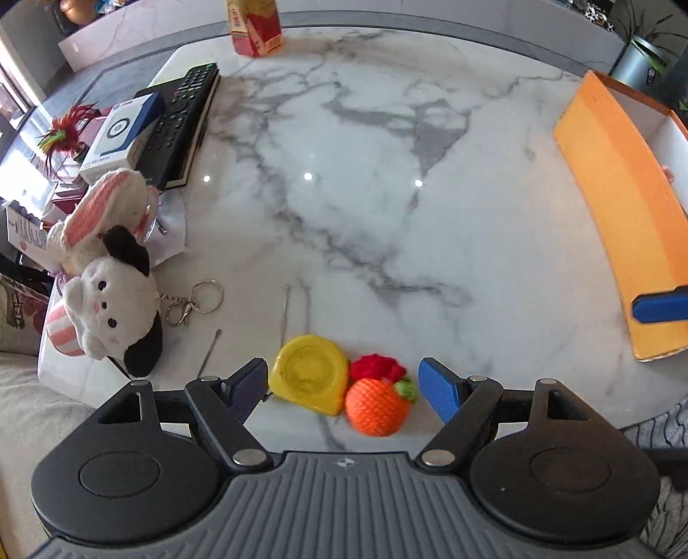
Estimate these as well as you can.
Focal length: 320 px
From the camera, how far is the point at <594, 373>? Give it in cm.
That's 22.0 centimeters.

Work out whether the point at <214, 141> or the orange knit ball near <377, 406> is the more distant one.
The point at <214, 141> is further away.

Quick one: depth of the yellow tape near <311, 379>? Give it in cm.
Looks like 20.6 centimeters.

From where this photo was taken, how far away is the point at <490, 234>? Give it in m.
It's 0.265 meters away.

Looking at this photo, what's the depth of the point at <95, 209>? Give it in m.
Maybe 0.189 meters.

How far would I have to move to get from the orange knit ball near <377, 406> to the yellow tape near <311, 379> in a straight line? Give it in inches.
Looks like 1.9 inches.

